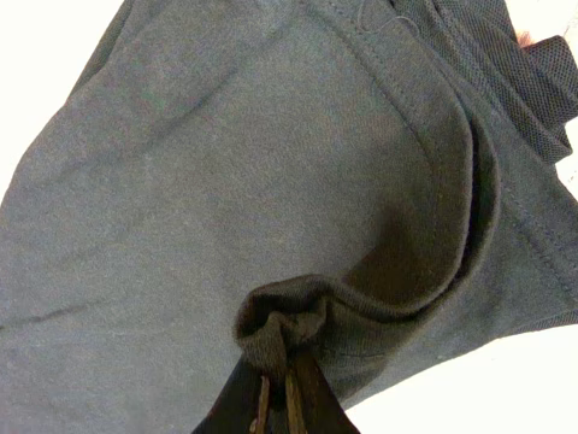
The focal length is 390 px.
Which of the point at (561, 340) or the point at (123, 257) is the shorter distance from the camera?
the point at (561, 340)

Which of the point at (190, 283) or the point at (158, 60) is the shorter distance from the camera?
the point at (158, 60)

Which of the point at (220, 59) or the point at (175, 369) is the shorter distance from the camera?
the point at (220, 59)

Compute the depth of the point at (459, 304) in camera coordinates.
6.2 inches

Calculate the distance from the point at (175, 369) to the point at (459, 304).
6.1 inches

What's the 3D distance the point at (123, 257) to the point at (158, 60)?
4.0 inches

